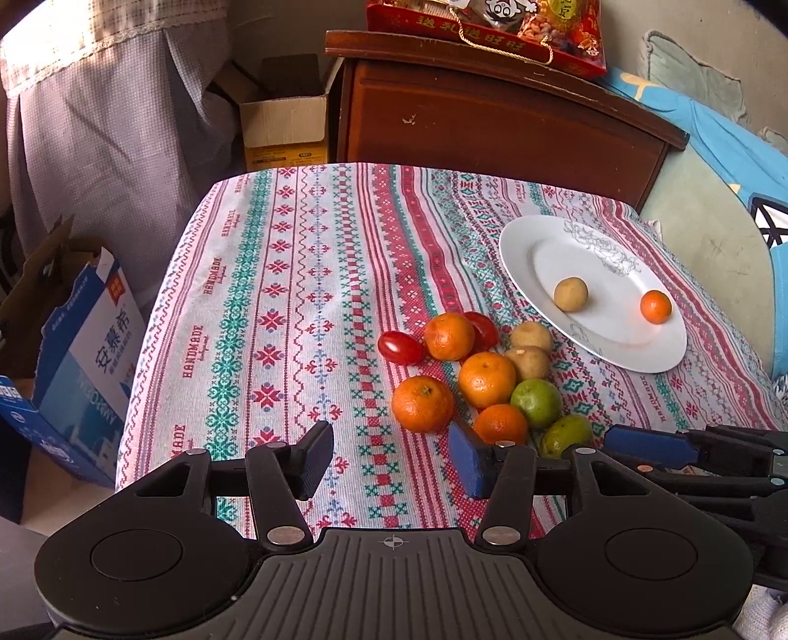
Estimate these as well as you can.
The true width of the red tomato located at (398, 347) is 1.8 cm.
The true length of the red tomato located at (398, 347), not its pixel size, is 2.9 cm.
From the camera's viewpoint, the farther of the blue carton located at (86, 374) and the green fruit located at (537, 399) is the blue carton.
